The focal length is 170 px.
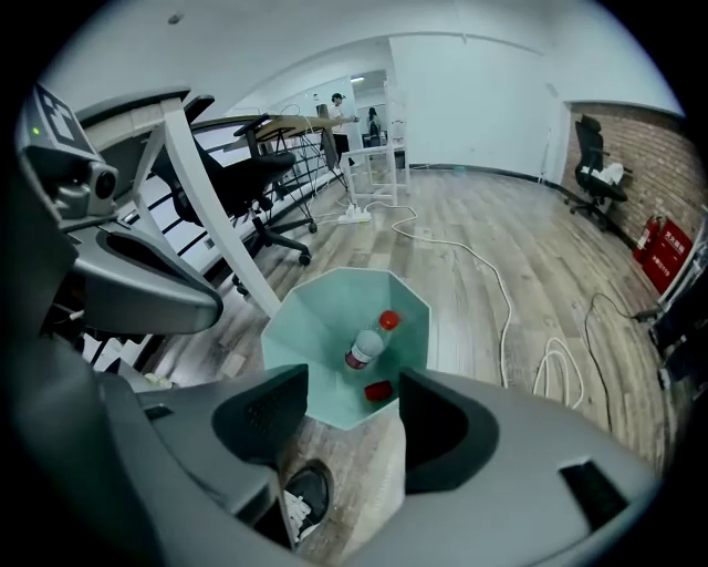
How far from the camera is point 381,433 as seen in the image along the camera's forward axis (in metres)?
0.301

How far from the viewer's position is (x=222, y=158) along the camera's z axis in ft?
3.000

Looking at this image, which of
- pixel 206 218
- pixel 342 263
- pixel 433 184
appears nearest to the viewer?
pixel 206 218

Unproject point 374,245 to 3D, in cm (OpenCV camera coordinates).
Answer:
(10.9, -19.1, 83.6)

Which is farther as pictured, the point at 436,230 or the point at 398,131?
the point at 398,131

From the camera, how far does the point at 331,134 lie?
2.066 m

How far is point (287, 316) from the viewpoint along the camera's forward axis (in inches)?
10.04

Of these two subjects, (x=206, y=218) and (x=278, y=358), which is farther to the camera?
(x=206, y=218)

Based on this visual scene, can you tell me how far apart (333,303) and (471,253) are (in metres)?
0.708

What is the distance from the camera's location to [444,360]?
396mm

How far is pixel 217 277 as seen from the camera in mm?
930

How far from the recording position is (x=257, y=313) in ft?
2.092

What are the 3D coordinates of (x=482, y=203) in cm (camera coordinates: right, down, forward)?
(103.0, -63.2, 105.8)

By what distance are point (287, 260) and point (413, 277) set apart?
0.657m

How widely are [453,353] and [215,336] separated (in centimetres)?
89.0

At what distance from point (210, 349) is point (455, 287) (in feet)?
3.262

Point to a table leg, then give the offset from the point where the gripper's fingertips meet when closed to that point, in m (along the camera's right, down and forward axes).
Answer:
(220,238), offset (-0.322, -0.163, 0.239)

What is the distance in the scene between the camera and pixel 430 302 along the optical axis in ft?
1.757
